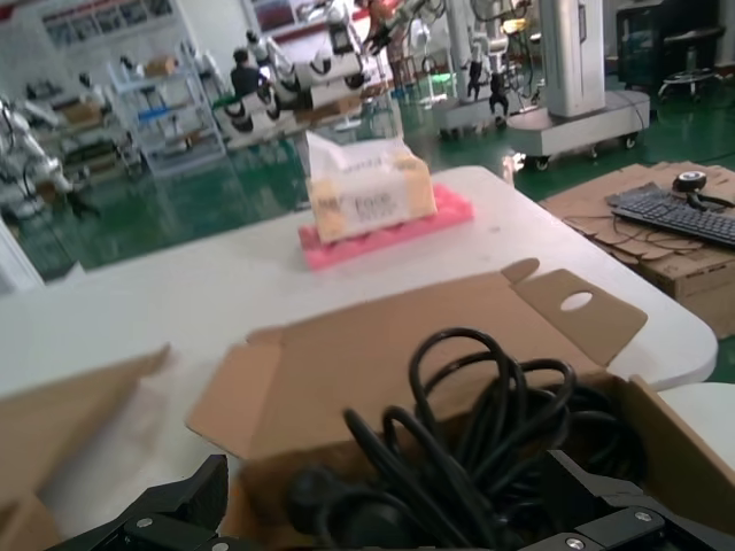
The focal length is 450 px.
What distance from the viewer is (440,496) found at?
0.697ft

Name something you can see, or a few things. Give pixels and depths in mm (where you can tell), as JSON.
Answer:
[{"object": "open lid", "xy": [402, 354]}, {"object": "keyboard", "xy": [678, 212], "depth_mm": 1191}, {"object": "cord", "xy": [482, 442]}, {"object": "chunky plug", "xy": [333, 496]}]

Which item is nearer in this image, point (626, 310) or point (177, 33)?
point (626, 310)

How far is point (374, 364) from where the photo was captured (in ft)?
1.152

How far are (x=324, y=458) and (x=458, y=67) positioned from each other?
3.043 metres

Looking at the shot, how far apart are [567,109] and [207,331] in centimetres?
225.7

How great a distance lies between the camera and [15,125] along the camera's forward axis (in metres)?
2.257

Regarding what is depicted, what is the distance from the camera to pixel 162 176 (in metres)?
5.628

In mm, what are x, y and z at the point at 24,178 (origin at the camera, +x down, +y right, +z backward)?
(-1069, -3698, -4766)

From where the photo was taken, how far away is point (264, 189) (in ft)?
12.876

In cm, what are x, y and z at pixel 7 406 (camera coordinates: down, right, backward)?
(13.9, -38.9, -47.8)

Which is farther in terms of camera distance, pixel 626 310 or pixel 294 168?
pixel 294 168

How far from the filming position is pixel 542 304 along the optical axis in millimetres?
361

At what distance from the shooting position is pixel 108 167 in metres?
5.613

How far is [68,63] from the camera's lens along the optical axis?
544.9cm

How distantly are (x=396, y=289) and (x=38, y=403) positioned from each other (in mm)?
396

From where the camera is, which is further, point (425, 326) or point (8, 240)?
point (8, 240)

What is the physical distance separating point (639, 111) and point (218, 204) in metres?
3.077
